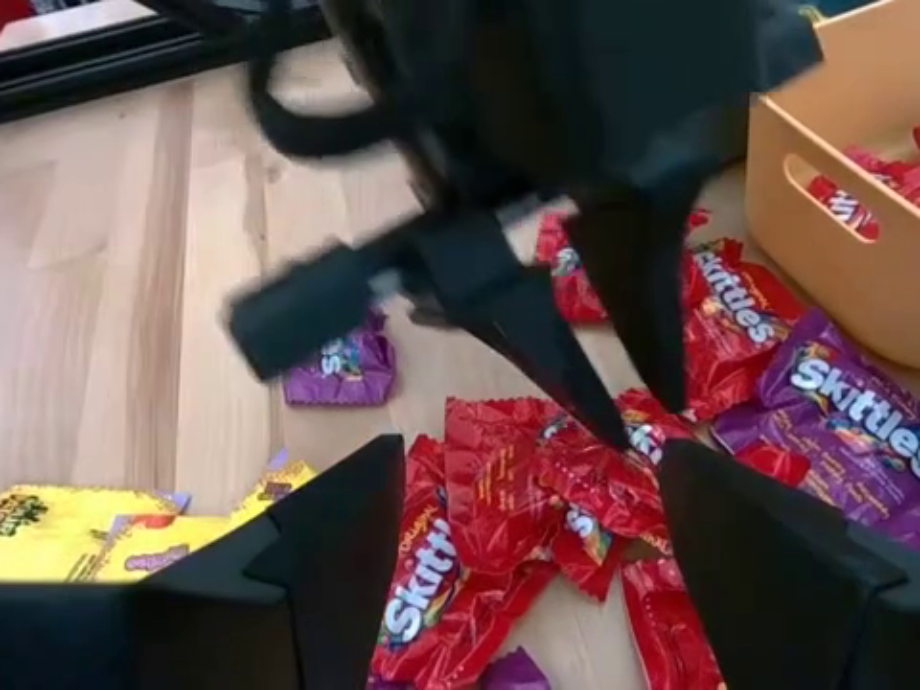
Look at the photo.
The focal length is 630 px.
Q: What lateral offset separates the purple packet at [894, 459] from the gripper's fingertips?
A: 13.5 cm right
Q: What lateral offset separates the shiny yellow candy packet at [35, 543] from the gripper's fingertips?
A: 17.8 cm left
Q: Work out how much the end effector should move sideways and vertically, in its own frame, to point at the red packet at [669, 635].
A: 4.9 cm right; 9.6 cm down
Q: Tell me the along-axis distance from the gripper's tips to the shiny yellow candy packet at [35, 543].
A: 9.7 cm
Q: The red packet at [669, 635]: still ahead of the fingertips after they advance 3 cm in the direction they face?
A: Yes
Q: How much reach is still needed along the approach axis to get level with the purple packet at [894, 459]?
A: 9.5 cm
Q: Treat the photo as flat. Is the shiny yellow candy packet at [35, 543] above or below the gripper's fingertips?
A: Below
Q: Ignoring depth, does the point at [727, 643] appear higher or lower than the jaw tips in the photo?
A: Lower
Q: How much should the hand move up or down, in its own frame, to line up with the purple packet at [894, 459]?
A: 5.7 cm down
